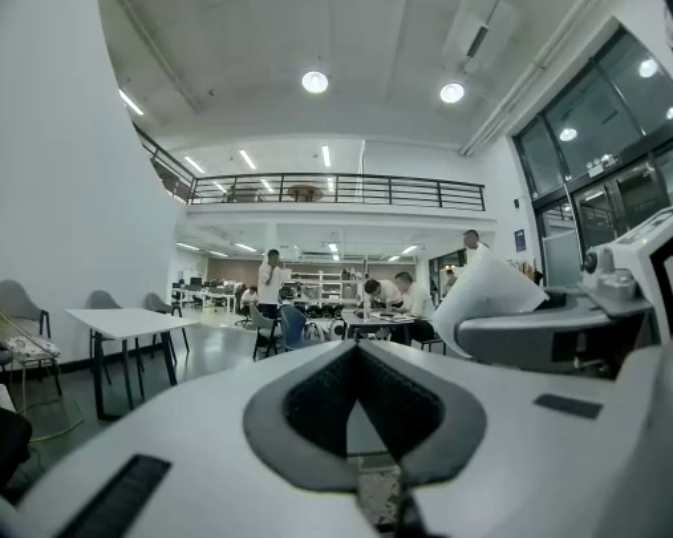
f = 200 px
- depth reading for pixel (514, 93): 214 cm
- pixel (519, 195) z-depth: 307 cm
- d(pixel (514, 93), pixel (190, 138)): 824 cm
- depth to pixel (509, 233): 348 cm
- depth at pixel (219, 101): 409 cm
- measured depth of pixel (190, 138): 451 cm
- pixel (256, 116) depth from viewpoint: 429 cm
